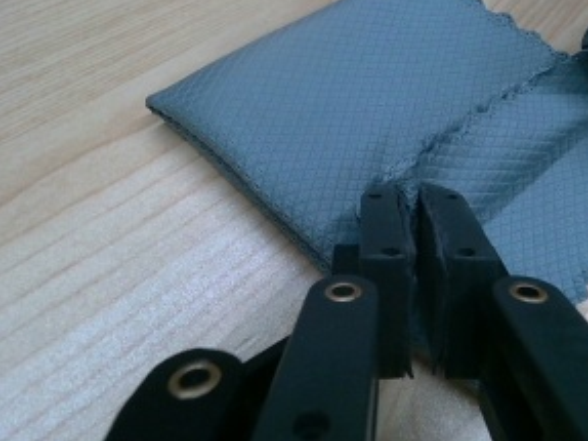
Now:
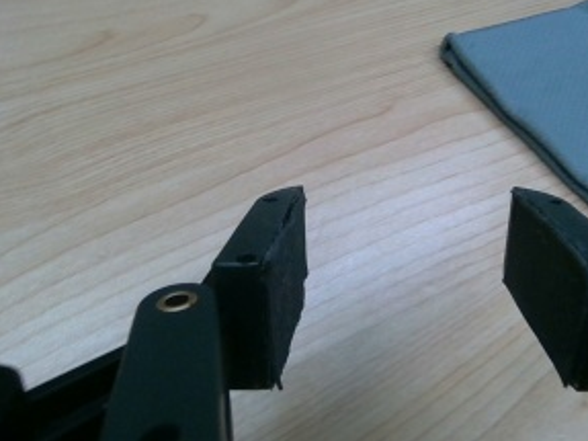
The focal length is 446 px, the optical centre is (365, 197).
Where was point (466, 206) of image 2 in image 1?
[84, 321]
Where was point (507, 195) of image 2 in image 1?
[163, 276]
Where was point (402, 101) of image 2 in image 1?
[0, 146]
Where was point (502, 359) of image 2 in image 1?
out of view
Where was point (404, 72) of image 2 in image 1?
[14, 91]
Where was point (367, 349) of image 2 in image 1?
out of view
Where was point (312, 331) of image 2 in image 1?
out of view
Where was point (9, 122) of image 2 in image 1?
out of view
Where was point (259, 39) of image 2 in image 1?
out of view
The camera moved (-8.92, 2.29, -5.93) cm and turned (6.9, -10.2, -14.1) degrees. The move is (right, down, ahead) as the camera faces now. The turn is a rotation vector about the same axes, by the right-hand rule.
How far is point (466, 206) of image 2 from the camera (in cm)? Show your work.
Match in image 1: (84, 321)
Lens distortion: small
With the camera's turn undone = (84, 321) rotated by (-6.9, 10.2, 14.1) degrees = (152, 306)
Shift in x = 152 - 466 = -314 px
Pixels from centre = 152 - 365 = -213 px
Depth = (focal length * move right - pixels from centre * move ahead) / shift = (446 * (-8.92) - (-213) * (-5.93)) / (-314) = (-3978.32 - 1263.09) / (-314) = -5241.41 / (-314) = 16.7 cm
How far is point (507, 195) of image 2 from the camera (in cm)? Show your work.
Match in image 1: (163, 276)
Lens distortion: small
With the camera's turn undone = (163, 276) rotated by (-6.9, 10.2, 14.1) degrees = (230, 285)
Shift in x = 230 - 507 = -277 px
Pixels from centre = 230 - 365 = -135 px
Depth = (focal length * move right - pixels from centre * move ahead) / shift = (446 * (-8.92) - (-135) * (-5.93)) / (-277) = (-3978.32 - 800.55) / (-277) = -4778.87 / (-277) = 17.3 cm
